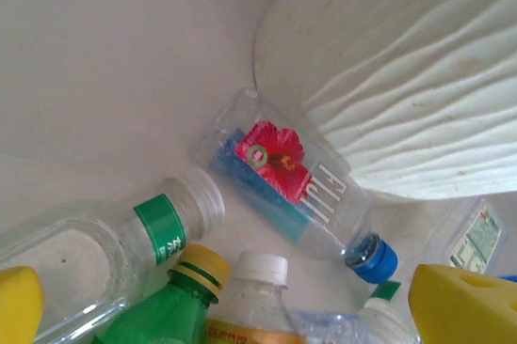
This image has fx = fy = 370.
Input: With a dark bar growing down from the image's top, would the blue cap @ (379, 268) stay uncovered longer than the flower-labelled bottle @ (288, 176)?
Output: Yes
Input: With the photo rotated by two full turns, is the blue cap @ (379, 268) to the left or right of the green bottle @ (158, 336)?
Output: Right
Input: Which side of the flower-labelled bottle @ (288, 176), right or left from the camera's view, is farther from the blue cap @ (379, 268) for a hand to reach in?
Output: Left
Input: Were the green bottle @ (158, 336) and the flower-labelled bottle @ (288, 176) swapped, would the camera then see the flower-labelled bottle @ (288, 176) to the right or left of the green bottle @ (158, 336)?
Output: Left
